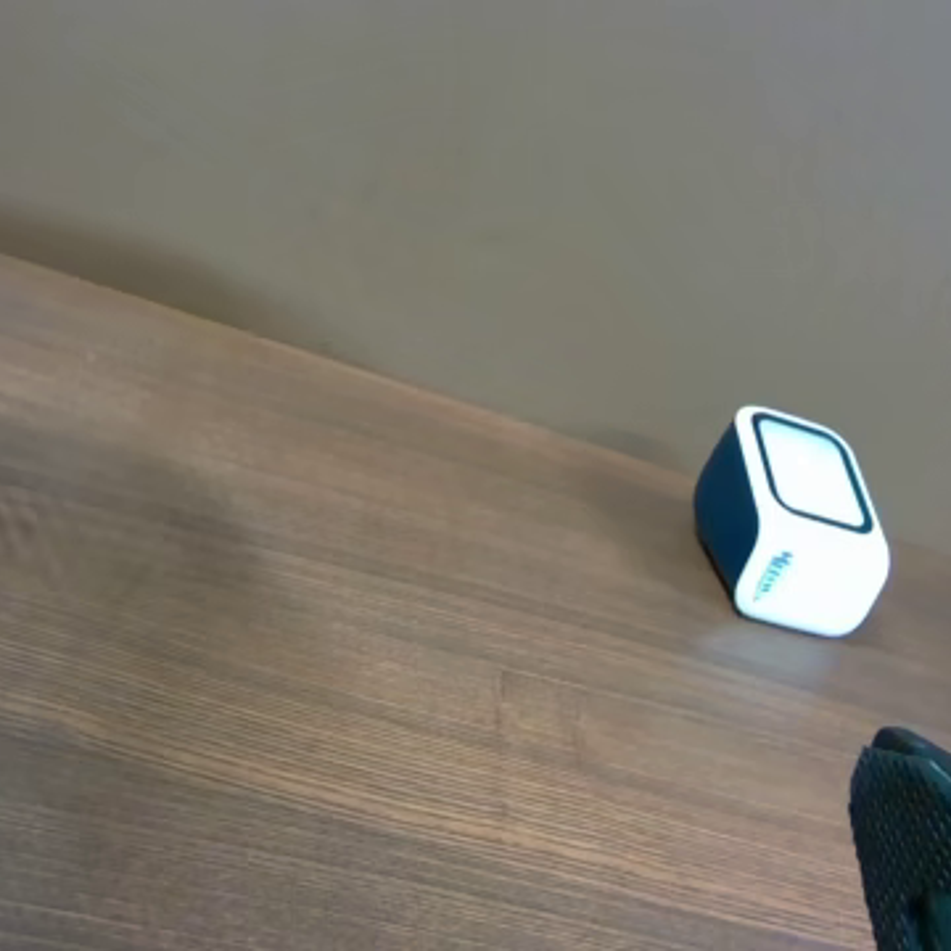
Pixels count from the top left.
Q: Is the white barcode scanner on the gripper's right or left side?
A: right
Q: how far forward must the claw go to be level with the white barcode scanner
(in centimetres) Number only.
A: 35.7
